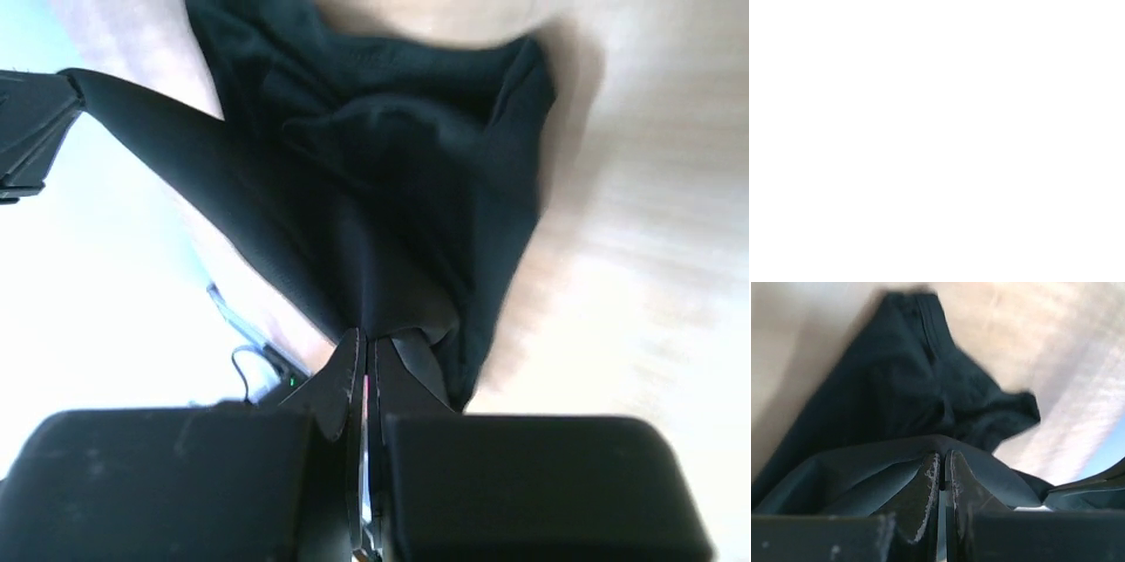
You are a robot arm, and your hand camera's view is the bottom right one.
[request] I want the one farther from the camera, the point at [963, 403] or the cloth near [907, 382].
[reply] The point at [963, 403].
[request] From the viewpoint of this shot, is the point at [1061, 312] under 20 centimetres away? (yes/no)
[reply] No.
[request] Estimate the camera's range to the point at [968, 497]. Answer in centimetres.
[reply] About 9.2 centimetres.
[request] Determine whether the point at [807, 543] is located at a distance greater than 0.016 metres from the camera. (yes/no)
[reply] Yes.
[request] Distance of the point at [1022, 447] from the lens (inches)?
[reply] About 17.7 inches.
